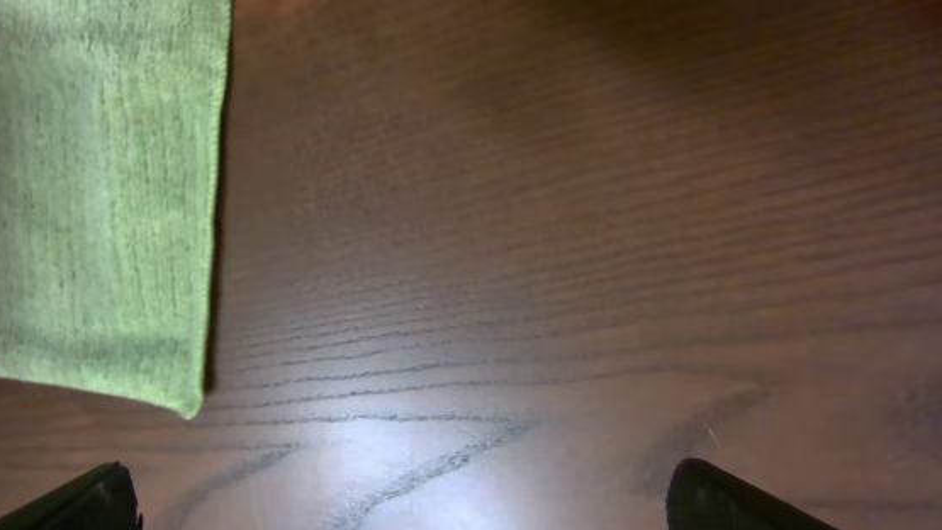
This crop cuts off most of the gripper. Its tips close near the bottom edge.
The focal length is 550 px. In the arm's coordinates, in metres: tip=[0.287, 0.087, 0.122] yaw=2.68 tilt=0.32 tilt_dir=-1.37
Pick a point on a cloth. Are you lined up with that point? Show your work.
Cloth: at (38, 102)
Spot straight below the gripper: (462, 332)
Offset right in the image ≈ -0.189 m
Offset up in the image ≈ 0.095 m
Image right, in the arm's axes = (cos(yaw), sin(yaw)) = (cos(2.68), sin(2.68)) = (-0.895, 0.445)
Image up, in the arm's axes = (-sin(yaw), cos(yaw)) = (-0.445, -0.895)
Move = offset right × image right + offset up × image up = -0.189 × (-0.895, 0.445) + 0.095 × (-0.445, -0.895) = (0.127, -0.169) m
Target = tip + move = (0.287, 0.087) + (0.127, -0.169) = (0.414, -0.082) m
Length of the move = √(0.127² + (-0.169)²) = 0.211 m
Lined up (within 0.02 m)? 0.211 ≥ 0.02, so no
